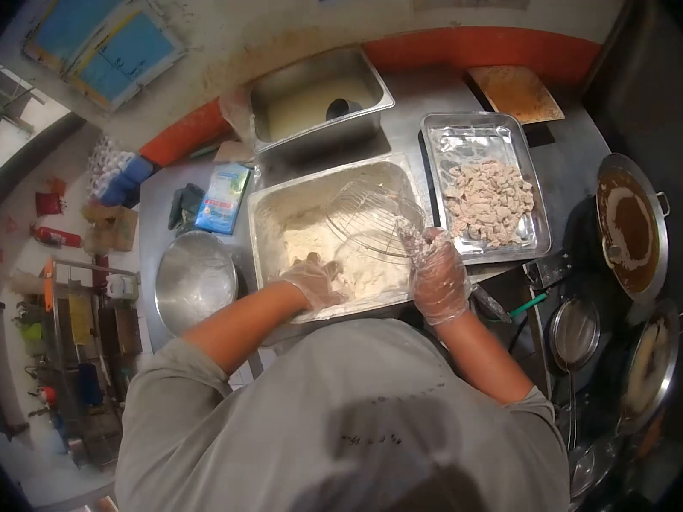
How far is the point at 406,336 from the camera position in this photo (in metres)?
0.41

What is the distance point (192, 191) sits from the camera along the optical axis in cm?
64.5

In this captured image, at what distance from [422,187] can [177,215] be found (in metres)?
0.67

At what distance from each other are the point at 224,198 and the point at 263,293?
37.9cm

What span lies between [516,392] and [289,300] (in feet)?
1.25

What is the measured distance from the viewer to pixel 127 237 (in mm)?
1641

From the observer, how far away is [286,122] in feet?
2.01

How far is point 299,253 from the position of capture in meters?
0.60

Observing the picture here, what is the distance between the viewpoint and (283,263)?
57.5 centimetres

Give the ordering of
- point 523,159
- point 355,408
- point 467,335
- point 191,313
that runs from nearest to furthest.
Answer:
point 355,408, point 467,335, point 523,159, point 191,313

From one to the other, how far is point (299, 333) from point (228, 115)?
581 millimetres

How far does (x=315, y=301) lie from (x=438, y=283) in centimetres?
20.0

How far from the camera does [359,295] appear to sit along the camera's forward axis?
0.54m

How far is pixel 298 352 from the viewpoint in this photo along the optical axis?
0.36 m

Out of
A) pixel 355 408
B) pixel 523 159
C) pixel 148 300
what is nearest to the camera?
pixel 355 408

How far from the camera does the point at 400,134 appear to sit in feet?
2.09

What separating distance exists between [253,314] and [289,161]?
43.4cm

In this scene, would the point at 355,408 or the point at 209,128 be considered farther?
the point at 209,128

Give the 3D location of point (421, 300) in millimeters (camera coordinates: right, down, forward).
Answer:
(119, 67, 375)

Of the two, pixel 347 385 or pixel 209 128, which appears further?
pixel 209 128

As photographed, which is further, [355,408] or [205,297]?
[205,297]

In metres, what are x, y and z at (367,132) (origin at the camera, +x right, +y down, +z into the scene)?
(0.062, -0.298, 0.588)

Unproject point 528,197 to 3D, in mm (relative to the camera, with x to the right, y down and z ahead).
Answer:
(448, -137, 505)
